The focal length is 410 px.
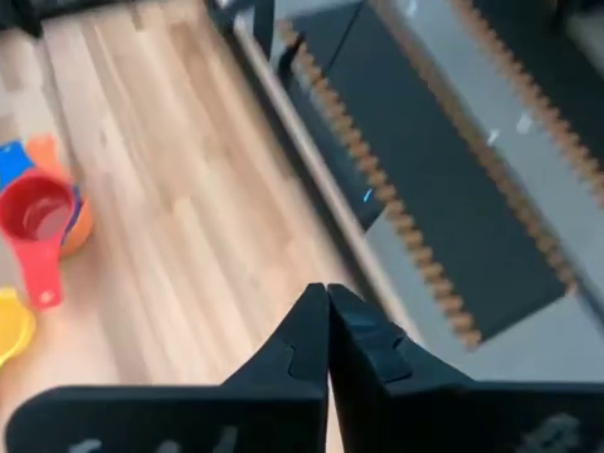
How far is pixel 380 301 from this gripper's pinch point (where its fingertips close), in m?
0.387

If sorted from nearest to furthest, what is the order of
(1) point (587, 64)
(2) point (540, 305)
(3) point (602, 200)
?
(2) point (540, 305) → (3) point (602, 200) → (1) point (587, 64)

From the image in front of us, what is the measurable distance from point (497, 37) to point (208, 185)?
6.102ft

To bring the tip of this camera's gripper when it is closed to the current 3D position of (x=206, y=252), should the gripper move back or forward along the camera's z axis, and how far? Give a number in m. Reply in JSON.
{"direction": "forward", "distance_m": 0.371}

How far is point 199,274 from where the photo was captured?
47.1 cm

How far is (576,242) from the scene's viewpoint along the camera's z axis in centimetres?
154.7

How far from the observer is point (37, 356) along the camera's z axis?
41.5 cm

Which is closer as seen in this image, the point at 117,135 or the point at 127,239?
the point at 127,239

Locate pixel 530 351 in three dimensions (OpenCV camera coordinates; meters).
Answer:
(0.765, 0.420, 1.384)

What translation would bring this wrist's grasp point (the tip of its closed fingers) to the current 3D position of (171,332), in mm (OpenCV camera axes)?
(-151, 98, 335)

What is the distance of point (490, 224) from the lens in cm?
152.1

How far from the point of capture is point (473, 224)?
1512 mm

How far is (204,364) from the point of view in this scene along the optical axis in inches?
17.24

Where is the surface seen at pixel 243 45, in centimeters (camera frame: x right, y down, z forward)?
(-8.3, -25.5, 57.7)

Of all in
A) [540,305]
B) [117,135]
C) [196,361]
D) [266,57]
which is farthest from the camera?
[540,305]

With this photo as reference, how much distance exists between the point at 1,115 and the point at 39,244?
224mm

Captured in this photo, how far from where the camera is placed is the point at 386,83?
1685 millimetres

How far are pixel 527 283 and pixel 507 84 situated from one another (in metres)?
0.868

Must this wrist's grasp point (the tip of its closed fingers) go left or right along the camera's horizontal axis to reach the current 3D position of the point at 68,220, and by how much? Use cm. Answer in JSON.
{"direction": "left", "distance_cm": 24.7}

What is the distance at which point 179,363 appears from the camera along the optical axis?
17.11 inches

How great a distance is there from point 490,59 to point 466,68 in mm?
133

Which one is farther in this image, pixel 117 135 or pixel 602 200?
pixel 602 200

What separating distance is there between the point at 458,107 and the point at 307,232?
1.430 metres

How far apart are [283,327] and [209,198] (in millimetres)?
445

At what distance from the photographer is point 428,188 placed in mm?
1537

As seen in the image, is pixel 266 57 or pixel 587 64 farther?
pixel 587 64

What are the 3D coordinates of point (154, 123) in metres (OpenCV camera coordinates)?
(-0.194, -0.134, 0.529)
